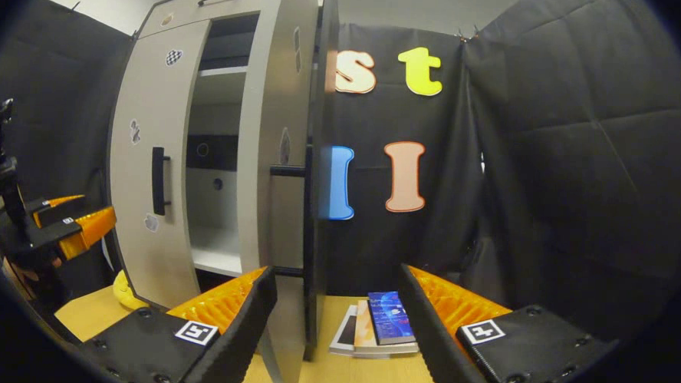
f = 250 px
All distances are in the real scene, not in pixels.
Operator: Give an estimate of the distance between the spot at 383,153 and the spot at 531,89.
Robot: Roughly 24.3 inches
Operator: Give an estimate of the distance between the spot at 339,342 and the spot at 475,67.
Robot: Roughly 48.8 inches
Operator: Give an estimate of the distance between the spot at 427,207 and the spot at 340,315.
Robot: Roughly 22.7 inches
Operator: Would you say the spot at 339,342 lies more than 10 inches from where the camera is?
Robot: Yes
